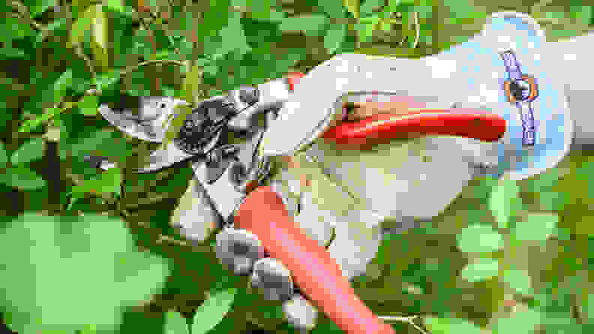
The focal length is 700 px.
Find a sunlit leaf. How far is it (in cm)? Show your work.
Pixel: (100, 37)
Edge pixels: (97, 4), (102, 68)
Apparent size = sqrt((102 - 97)**2 + (68 - 4)**2) = 64 px
True size ~ 4.1 cm
Distance from the camera = focal length * true size / apparent size = 700 * 4.1 / 64 = 44.8 cm
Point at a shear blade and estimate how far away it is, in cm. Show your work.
Pixel: (143, 116)
Edge pixels: (105, 118), (188, 104)
Apparent size = sqrt((188 - 105)**2 + (118 - 104)**2) = 84 px
True size ~ 5.1 cm
Distance from the camera = focal length * true size / apparent size = 700 * 5.1 / 84 = 42.5 cm
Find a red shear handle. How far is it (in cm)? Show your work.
Pixel: (421, 125)
Edge pixels: (322, 136), (505, 122)
Apparent size = sqrt((505 - 322)**2 + (136 - 122)**2) = 184 px
True size ~ 10.2 cm
Distance from the camera = focal length * true size / apparent size = 700 * 10.2 / 184 = 38.8 cm
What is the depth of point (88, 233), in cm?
35.8
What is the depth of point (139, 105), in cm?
42.4
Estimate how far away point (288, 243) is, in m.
0.389
